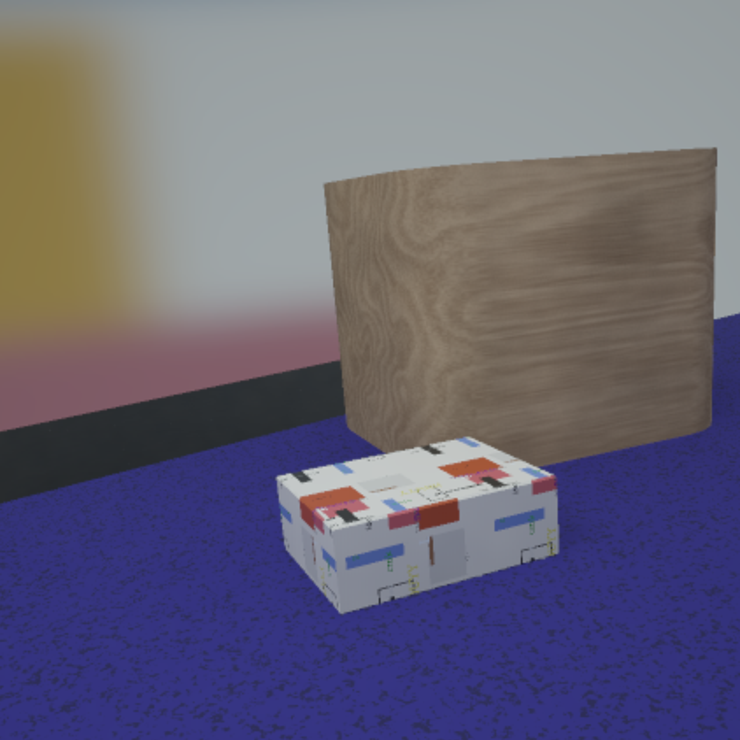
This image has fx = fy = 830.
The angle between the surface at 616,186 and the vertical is 0°.
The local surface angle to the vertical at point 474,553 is 0°.
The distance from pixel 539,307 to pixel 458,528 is 13.4cm.
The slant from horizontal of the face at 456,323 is 90°.
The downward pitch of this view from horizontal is 11°.
